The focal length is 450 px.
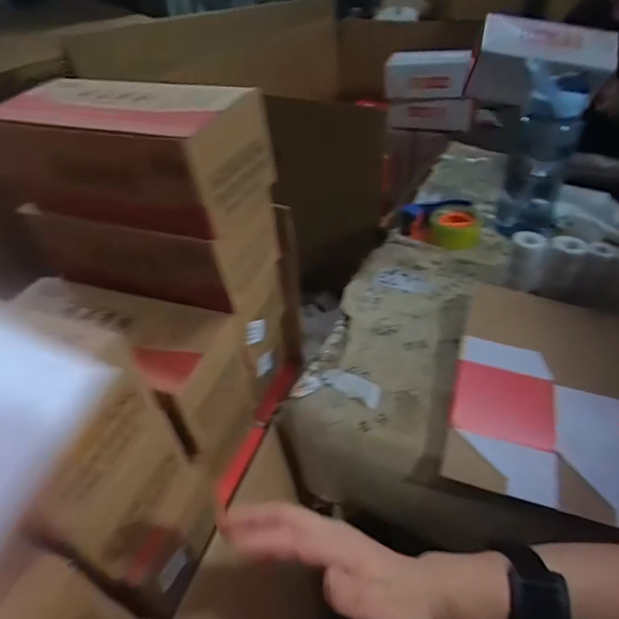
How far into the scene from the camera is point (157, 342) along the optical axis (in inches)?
19.27

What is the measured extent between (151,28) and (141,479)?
258.7 cm

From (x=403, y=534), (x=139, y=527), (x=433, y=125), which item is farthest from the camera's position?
(x=433, y=125)

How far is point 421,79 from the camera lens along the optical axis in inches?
62.53

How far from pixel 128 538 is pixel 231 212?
1.108ft

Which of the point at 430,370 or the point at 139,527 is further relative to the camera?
the point at 430,370

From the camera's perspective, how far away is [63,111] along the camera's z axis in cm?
51.0

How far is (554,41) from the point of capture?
1011mm

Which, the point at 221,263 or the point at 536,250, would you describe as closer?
the point at 221,263

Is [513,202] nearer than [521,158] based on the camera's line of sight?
No

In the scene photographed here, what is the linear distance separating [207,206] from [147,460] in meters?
0.252

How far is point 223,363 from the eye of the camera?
0.536m

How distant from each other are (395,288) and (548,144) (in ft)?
1.247

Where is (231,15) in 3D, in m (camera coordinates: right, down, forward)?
(-0.396, -1.485, 2.271)

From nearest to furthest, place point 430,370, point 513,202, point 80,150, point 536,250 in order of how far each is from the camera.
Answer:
point 80,150
point 430,370
point 536,250
point 513,202

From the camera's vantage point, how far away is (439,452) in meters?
0.572

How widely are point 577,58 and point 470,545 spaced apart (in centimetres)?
104.4

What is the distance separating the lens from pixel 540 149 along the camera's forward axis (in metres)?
0.832

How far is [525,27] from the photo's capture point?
1048mm

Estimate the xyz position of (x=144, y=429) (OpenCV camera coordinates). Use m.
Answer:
(-0.152, 0.110, 0.413)

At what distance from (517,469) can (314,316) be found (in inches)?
28.11

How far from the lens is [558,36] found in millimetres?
1008

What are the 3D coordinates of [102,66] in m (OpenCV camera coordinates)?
(-1.122, -1.316, 2.437)
